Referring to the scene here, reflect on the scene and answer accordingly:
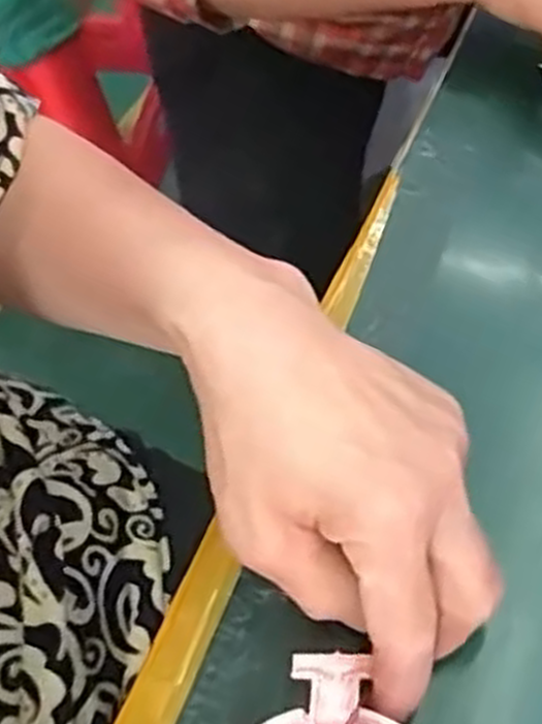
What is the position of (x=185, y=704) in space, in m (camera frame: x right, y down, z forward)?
(-0.026, 0.116, 0.325)

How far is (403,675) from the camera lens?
273mm

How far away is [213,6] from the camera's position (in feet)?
1.625

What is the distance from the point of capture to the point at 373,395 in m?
0.276

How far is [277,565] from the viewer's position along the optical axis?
282 millimetres

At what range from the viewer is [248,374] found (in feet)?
0.902

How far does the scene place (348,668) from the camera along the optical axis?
0.299m

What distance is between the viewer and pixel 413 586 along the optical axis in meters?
0.259

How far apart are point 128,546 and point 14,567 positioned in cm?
7.2

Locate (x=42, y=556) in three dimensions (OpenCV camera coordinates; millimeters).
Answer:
(-95, 80, 403)

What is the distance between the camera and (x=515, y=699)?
31.7 centimetres

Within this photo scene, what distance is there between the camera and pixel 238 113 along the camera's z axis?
3.381ft

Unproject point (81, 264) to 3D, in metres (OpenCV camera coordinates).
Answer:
(-0.070, -0.040, 0.332)
